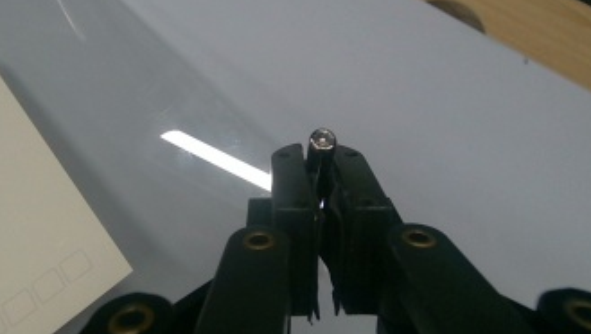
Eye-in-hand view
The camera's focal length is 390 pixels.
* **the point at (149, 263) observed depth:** 6.4 in.
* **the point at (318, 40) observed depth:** 8.6 in.
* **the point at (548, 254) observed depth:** 7.5 in.
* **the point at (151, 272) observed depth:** 6.3 in.
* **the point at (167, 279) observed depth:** 6.3 in.
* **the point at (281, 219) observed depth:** 3.2 in.
